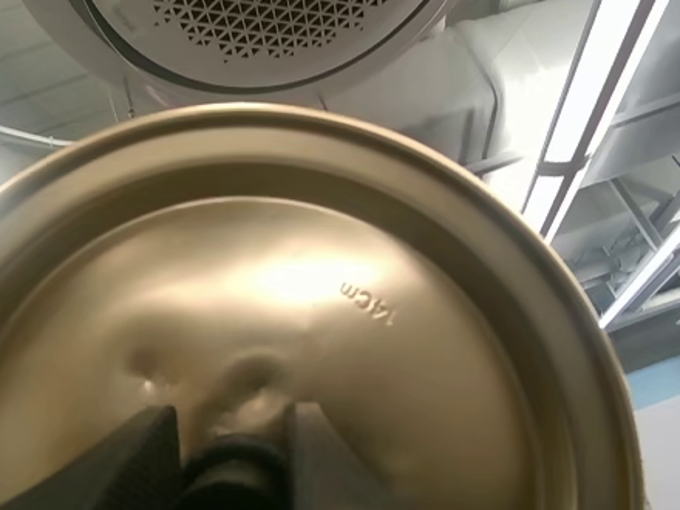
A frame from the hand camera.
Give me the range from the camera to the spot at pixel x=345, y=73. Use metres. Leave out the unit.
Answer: 1.27
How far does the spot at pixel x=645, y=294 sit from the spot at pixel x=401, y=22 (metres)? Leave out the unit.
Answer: 3.92
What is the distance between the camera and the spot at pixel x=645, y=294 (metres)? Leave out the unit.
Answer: 4.45
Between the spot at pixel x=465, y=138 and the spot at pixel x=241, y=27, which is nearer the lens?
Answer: spot at pixel x=241, y=27
